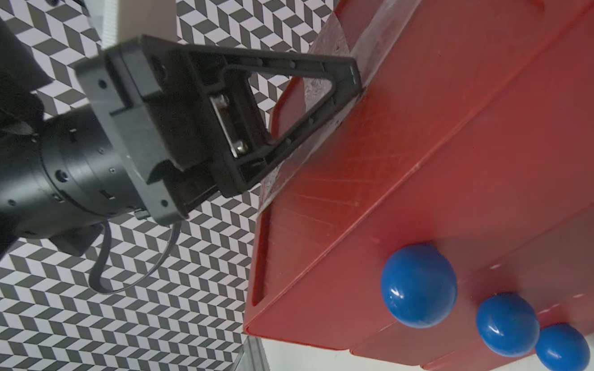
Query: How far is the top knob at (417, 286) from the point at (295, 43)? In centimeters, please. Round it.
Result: Approx. 60 centimeters
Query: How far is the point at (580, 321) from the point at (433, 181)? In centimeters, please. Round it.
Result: Approx. 18 centimeters
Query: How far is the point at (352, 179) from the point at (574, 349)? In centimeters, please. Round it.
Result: Approx. 18 centimeters
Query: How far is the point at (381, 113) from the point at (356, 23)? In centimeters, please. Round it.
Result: Approx. 10 centimeters
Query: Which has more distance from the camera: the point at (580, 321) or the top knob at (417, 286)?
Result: The point at (580, 321)
